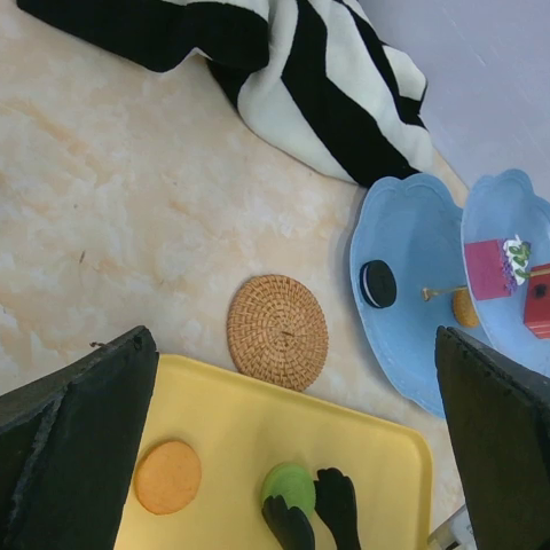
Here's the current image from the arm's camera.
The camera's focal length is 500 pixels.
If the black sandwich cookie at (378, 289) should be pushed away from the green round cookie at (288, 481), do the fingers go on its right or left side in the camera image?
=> left
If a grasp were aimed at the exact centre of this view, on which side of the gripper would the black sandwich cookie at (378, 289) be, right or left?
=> right
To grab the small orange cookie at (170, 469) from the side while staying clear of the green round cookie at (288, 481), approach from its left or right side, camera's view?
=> left
